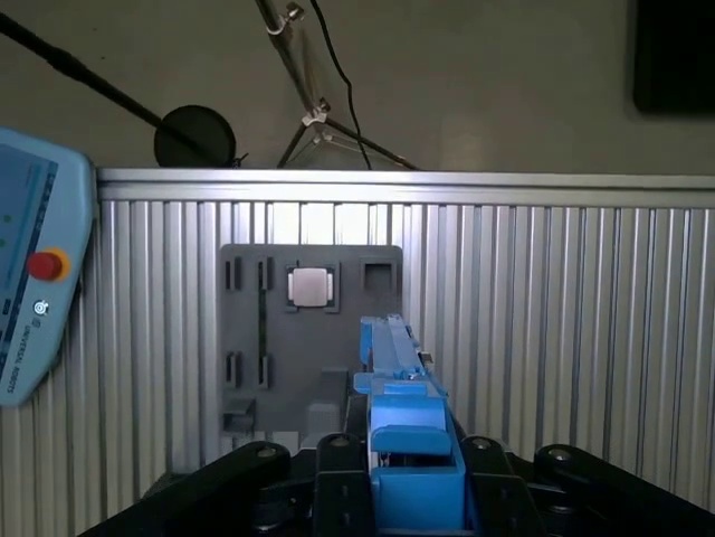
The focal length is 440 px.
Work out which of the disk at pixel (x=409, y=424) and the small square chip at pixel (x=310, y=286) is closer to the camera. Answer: The disk.
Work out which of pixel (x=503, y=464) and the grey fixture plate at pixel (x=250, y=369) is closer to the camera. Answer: Pixel (x=503, y=464).
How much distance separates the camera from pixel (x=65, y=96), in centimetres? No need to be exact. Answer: It's about 128 centimetres away.
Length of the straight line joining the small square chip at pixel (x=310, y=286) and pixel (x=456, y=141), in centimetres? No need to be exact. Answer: Around 95 centimetres, point to point.
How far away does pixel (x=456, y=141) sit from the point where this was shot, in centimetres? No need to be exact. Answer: Close to 128 centimetres.
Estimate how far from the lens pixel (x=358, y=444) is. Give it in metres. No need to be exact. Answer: Maybe 0.11 metres.
